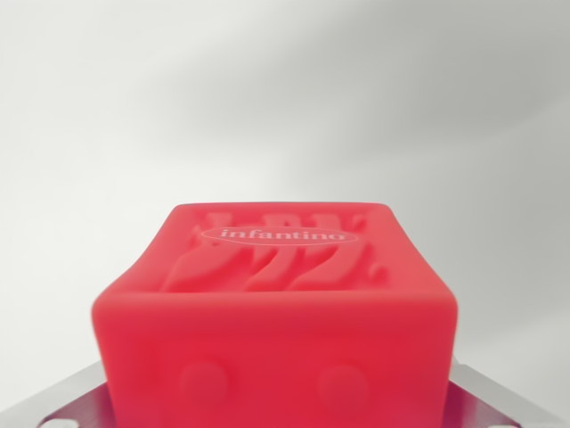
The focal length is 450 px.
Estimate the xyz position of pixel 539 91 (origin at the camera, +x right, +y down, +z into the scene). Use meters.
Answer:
(0.131, -0.066, 0.241)

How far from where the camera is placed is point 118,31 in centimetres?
23.4

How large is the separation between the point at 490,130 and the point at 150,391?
230mm

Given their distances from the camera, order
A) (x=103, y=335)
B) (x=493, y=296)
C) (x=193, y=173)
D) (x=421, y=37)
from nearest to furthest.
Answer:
(x=103, y=335) < (x=421, y=37) < (x=193, y=173) < (x=493, y=296)

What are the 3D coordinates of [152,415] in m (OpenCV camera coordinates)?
(-0.023, 0.033, 0.075)

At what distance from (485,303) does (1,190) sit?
29.3 centimetres

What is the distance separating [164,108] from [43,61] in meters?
0.066

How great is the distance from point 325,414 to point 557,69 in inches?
9.33

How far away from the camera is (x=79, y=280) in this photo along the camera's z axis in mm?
275

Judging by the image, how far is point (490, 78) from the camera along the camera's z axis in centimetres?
23.9

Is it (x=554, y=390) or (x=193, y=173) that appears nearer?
(x=193, y=173)

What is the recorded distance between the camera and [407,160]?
0.252 m

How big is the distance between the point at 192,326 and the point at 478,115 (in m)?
0.223

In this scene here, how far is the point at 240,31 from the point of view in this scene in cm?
23.4

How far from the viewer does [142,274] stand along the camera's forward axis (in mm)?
75

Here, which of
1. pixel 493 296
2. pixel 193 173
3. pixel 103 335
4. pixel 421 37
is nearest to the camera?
pixel 103 335

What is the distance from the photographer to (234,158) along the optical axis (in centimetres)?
25.3

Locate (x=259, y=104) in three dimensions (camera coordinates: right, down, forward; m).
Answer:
(-0.018, -0.060, 0.244)

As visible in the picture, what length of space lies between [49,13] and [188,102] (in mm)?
81

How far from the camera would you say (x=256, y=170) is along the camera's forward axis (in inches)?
10.02

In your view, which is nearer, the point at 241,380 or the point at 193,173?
the point at 241,380

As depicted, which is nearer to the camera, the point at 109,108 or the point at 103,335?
the point at 103,335

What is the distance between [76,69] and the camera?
240 millimetres
